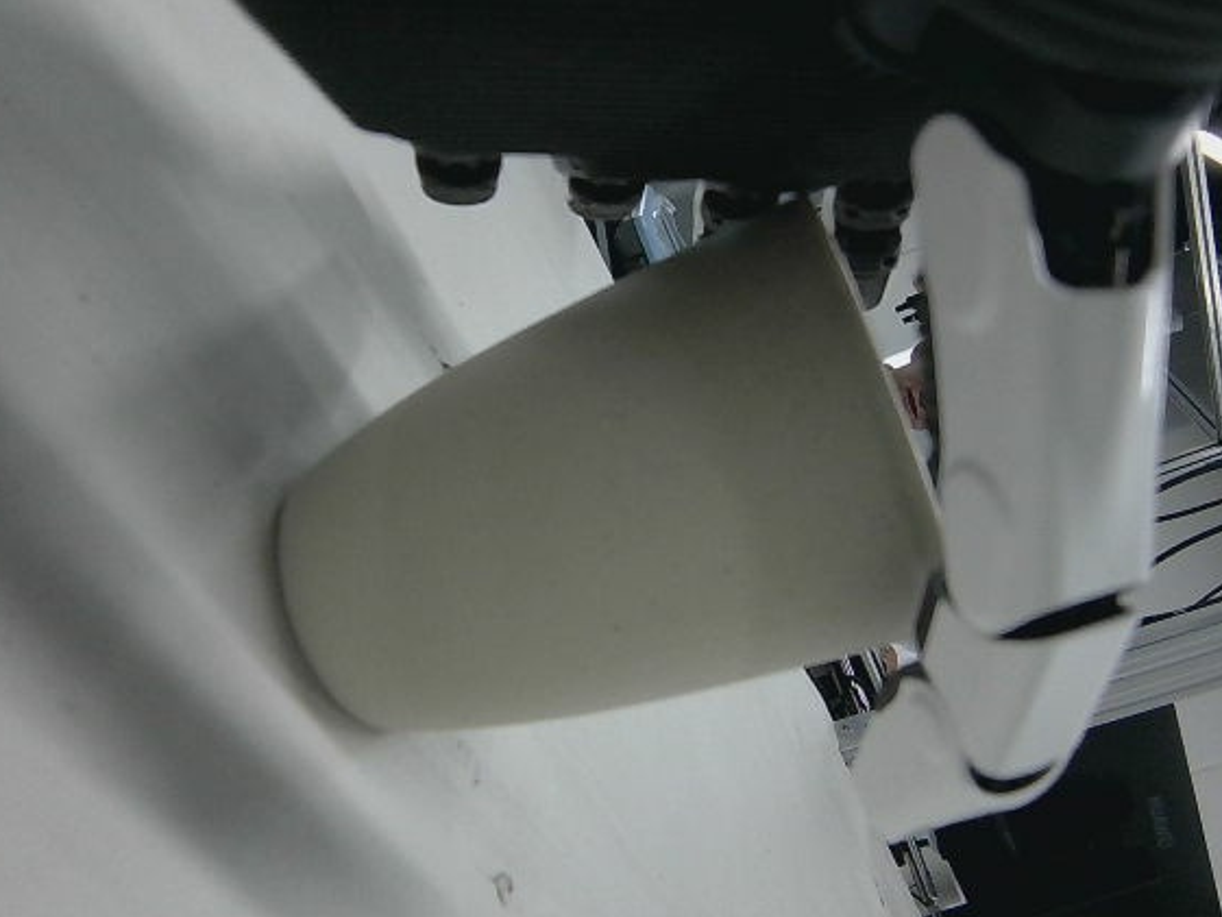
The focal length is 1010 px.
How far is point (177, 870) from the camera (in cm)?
13.2
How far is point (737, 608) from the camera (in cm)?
14.2
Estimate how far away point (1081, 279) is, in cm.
7.5
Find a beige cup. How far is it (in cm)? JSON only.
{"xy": [663, 495], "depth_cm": 13.9}
